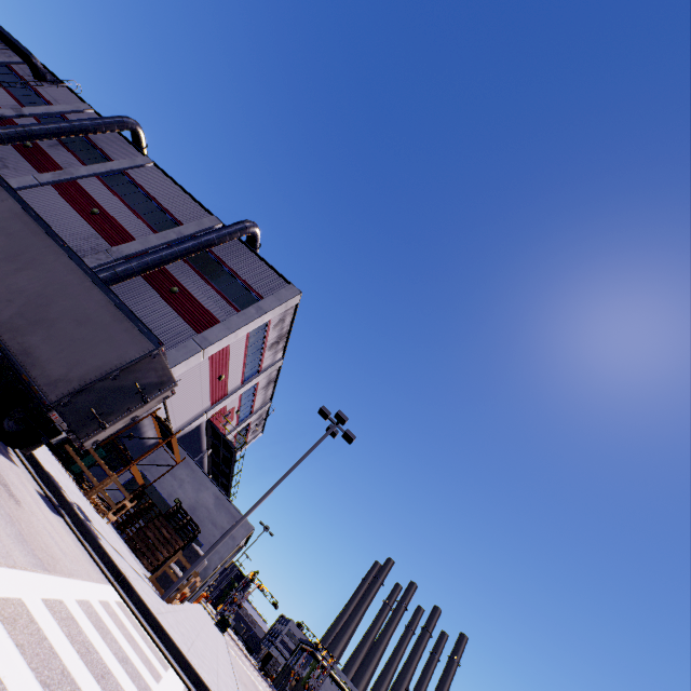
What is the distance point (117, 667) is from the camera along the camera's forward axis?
5.08 metres

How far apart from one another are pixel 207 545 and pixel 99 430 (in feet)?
49.8

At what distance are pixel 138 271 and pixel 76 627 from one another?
1739 centimetres

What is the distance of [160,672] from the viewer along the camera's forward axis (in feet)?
22.7

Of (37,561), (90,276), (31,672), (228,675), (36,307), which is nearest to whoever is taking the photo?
(31,672)

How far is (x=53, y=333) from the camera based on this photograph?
8781 mm

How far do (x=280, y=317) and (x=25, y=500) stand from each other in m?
17.4

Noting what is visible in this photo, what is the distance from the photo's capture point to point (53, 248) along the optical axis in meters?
10.4

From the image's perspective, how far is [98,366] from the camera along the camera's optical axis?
8.57m

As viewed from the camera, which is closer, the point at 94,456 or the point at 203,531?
the point at 94,456

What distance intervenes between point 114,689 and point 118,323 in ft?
25.5

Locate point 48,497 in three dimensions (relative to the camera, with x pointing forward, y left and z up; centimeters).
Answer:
(912, 785, -400)

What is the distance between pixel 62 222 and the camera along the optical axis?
20.8 metres

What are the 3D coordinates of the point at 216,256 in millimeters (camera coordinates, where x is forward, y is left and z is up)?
(22859, 8537, 5893)

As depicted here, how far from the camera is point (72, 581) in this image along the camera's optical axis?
6098 millimetres

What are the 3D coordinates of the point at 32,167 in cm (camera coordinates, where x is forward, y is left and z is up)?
(2266, 2050, 1165)

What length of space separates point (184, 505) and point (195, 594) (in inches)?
354

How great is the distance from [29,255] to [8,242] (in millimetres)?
801

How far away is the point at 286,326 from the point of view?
25.5 metres

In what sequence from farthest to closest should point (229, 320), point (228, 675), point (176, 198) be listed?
point (176, 198), point (229, 320), point (228, 675)

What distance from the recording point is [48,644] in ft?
12.5

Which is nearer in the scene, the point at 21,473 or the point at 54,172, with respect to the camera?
the point at 21,473

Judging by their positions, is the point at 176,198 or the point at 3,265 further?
the point at 176,198
